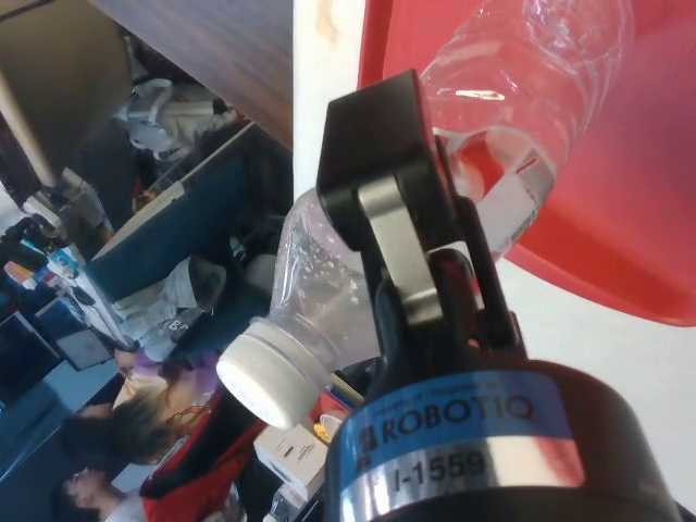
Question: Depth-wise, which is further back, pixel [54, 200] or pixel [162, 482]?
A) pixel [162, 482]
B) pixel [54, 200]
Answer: A

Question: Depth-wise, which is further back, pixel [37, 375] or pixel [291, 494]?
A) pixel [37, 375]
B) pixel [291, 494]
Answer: A

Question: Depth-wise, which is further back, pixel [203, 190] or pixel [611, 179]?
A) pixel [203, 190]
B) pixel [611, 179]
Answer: A

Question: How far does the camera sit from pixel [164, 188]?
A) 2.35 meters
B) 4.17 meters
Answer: A

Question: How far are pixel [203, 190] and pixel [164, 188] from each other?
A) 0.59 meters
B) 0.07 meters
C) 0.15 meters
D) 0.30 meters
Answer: D

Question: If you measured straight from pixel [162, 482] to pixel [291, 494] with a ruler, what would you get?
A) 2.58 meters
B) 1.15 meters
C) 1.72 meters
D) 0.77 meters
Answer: B

